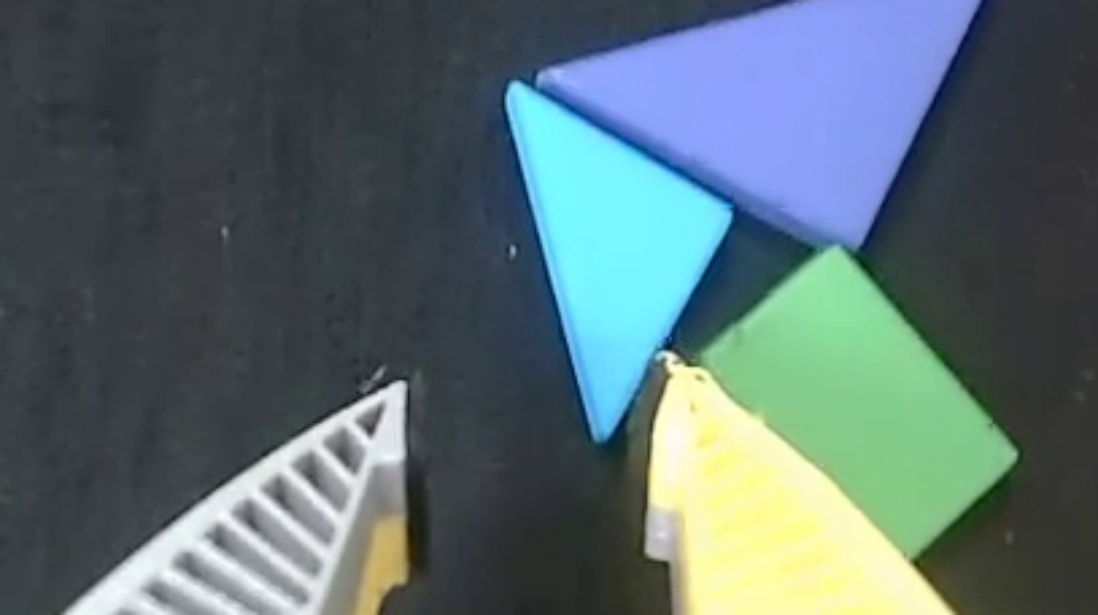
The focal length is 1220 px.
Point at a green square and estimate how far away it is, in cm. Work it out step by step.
Location: (861, 400)
Endpoints: (765, 301), (971, 507)
Size in the image = √((971 − 765)² + (507 − 301)²) = 291 px
True size ≈ 3.5 cm
Distance from the camera = focal length × true size ÷ size in the image = 1220 × 3.5 ÷ 291 = 14.7 cm
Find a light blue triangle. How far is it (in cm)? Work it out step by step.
Location: (611, 236)
Endpoints: (547, 264), (732, 214)
Size in the image = √((732 − 547)² + (264 − 214)²) = 192 px
True size ≈ 2.5 cm
Distance from the camera = focal length × true size ÷ size in the image = 1220 × 2.5 ÷ 192 = 15.9 cm
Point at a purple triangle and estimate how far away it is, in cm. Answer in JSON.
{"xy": [789, 106], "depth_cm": 16.2}
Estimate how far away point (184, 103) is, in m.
0.167
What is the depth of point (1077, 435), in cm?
16.1
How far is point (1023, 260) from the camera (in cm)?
16.6
